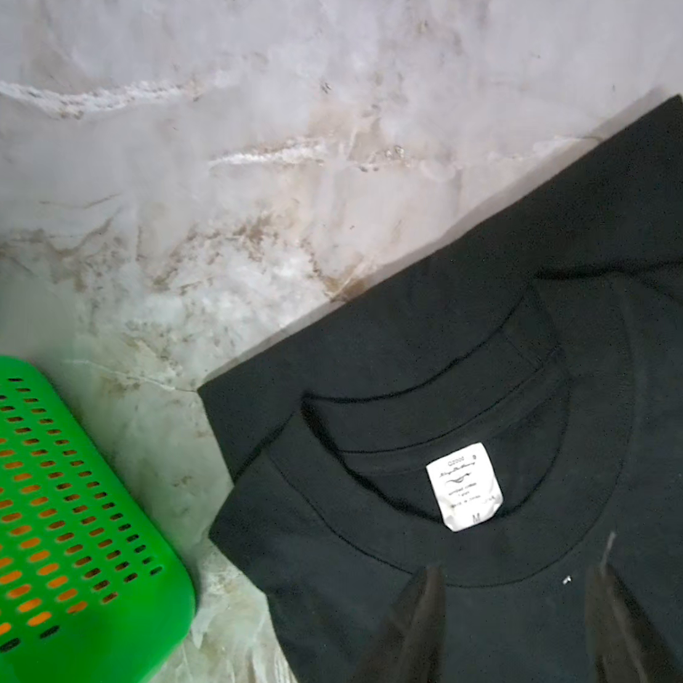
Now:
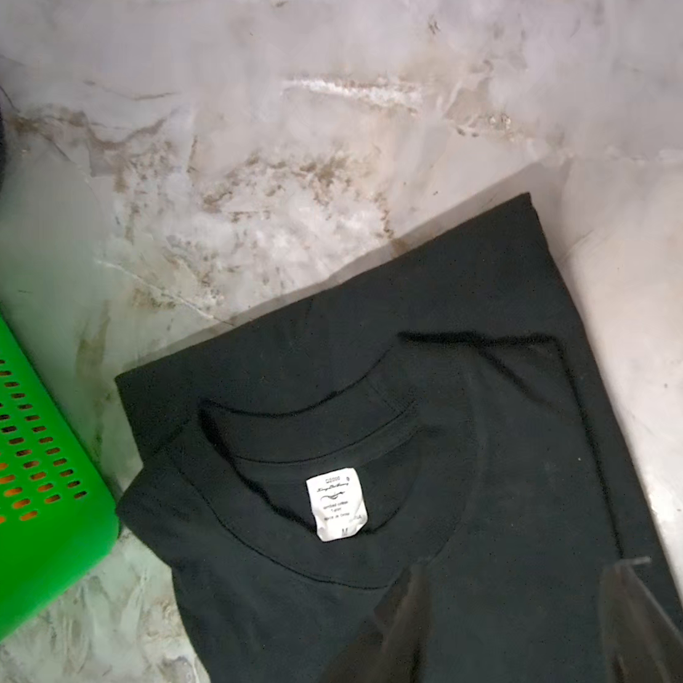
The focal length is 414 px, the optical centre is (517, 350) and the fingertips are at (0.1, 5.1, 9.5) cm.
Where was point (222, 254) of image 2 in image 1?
[175, 327]
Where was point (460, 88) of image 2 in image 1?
[357, 132]
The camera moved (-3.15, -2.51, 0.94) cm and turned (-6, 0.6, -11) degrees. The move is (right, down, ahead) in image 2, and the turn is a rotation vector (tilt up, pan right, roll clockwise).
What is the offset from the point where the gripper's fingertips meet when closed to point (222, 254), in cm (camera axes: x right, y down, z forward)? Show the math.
In image 1: (175, 327)
Lens distortion: small
Without the rotation = (175, 327) rotated by (6, -0.6, 11) degrees = (176, 215)
Shift in x = 176 - 222 = -46 px
Pixels from centre = 176 - 517 = -341 px
Depth = (focal length · move right - pixels from centre · move ahead) / shift = (414 · (-3.15) - (-341) · 0.94) / (-46) = (-1304.1 - (-320.54)) / (-46) = -983.56 / (-46) = 21.4 cm
Right of the camera ≈ -15.3 cm
Down from the camera ≈ -4.6 cm
From the fingertips = (right, down, depth) - fingertips = (-15.3, -4.6, 21.4) - (0.1, 5.1, 9.5) = (-15.4, -9.7, 11.9) cm
Between the fingers? no
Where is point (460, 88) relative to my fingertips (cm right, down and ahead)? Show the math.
In image 1: (357, 132)
Lens distortion: small
Without the rotation = (357, 132) rotated by (6, -0.6, 11) degrees = (393, 43)
Shift in x = 393 - 460 = -67 px
Pixels from centre = 393 - 517 = -124 px
Depth = (focal length · move right - pixels from centre · move ahead) / shift = (414 · (-3.15) - (-124) · 0.94) / (-67) = (-1304.1 - (-116.56)) / (-67) = -1187.54 / (-67) = 17.7 cm
Right of the camera ≈ -2.4 cm
Down from the camera ≈ -10.5 cm
From the fingertips = (right, down, depth) - fingertips = (-2.4, -10.5, 17.7) - (0.1, 5.1, 9.5) = (-2.5, -15.6, 8.2) cm
Between the fingers? no
